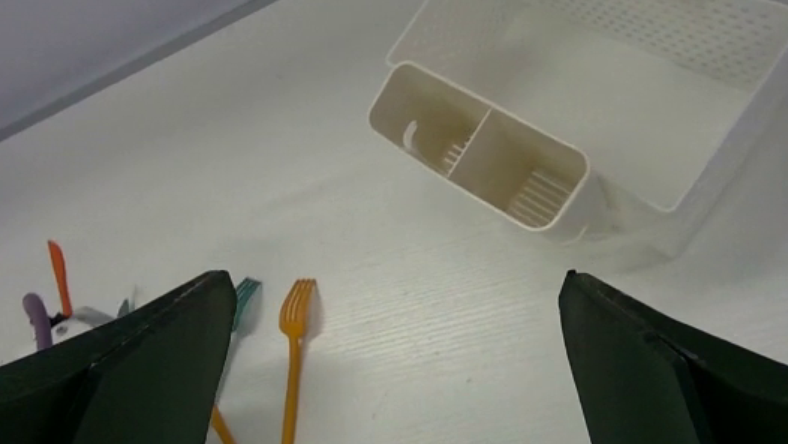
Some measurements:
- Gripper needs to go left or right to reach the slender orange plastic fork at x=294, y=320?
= left
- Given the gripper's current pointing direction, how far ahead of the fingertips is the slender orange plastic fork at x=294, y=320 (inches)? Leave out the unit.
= 5.9
